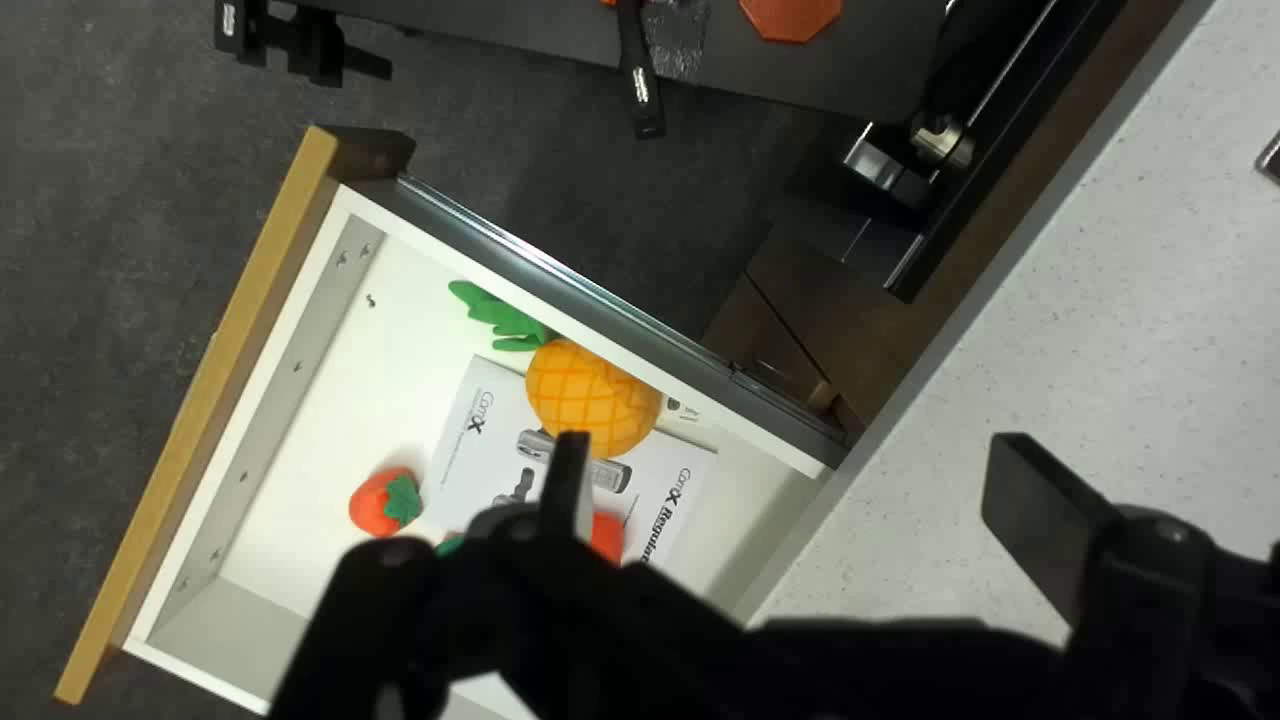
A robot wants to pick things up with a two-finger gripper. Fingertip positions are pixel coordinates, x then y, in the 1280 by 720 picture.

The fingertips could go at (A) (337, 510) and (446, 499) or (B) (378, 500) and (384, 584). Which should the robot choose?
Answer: A

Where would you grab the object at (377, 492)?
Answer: [[381, 538], [396, 445]]

